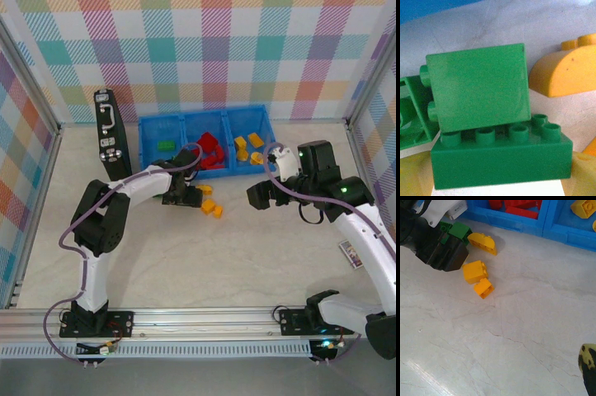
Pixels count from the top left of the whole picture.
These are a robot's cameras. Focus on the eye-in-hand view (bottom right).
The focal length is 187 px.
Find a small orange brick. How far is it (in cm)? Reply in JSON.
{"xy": [483, 288], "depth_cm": 34.4}
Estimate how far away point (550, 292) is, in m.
0.34
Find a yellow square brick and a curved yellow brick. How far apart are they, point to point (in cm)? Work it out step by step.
Yellow square brick: pixel (475, 271), depth ≈ 35.8 cm
Curved yellow brick: pixel (483, 243), depth ≈ 37.4 cm
Offset in the image plane ≈ 5.8 cm
Depth offset = 37.4 − 35.8 = 1.6 cm
Distance = √(offset in the image plane² + depth offset²) = √(5.8² + 1.6²) = 6.0 cm
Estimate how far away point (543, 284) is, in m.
0.35
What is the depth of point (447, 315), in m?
0.38
